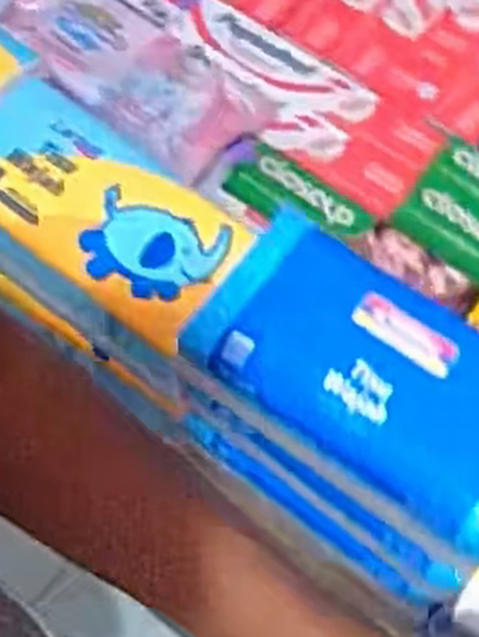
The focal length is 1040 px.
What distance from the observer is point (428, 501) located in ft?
1.642

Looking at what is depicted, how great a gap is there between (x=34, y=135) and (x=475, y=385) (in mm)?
295

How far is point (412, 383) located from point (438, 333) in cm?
3.2

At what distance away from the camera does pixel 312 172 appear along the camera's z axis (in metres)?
0.738

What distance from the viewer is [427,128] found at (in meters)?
0.755

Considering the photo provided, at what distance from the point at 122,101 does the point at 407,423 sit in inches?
11.89

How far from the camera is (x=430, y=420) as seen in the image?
50.3 cm

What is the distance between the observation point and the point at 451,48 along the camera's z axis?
791 millimetres

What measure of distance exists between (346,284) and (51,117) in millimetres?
213

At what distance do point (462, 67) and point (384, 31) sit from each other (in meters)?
0.065

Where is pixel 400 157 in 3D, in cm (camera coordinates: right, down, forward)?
(11.6, -11.5, 74.2)

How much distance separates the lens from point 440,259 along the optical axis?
70.7 cm

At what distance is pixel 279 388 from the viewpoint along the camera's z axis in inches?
20.51

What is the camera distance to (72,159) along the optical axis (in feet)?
1.995

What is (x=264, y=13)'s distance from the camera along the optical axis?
2.626 ft

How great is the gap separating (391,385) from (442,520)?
0.226ft

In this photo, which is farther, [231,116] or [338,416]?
[231,116]

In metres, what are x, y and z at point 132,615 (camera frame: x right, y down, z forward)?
(-0.141, 0.393, 1.389)

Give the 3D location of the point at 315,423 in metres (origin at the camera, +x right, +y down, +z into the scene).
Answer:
(0.038, 0.052, 0.518)
